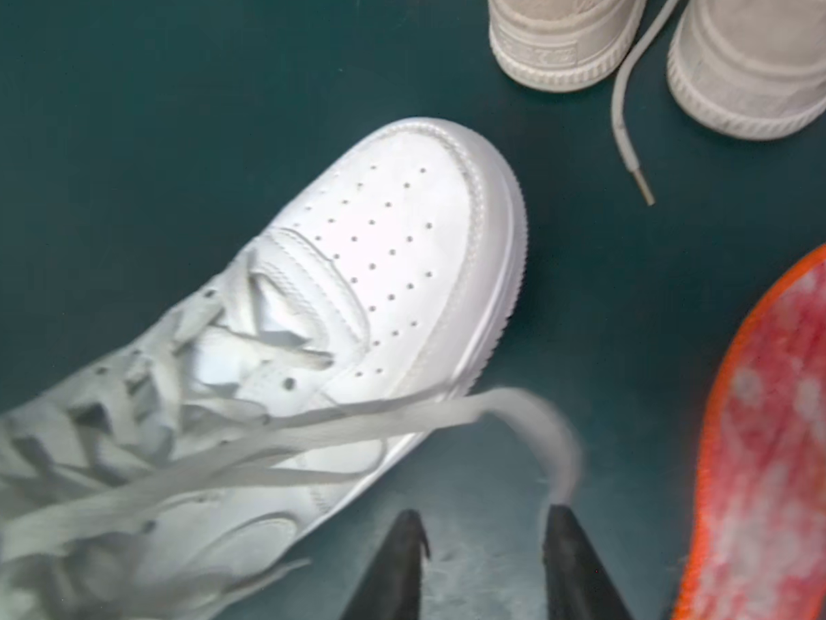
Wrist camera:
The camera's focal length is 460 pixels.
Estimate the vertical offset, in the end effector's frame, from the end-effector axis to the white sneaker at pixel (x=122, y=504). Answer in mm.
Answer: Down: 28 mm
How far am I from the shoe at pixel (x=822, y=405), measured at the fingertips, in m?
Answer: 0.175 m
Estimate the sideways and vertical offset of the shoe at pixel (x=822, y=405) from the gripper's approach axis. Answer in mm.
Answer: Right: 144 mm / down: 43 mm
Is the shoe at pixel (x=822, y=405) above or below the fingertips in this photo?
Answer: Above
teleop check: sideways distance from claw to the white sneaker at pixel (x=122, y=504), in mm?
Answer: Left: 107 mm
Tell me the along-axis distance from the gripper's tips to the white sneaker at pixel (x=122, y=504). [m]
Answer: 0.030 m
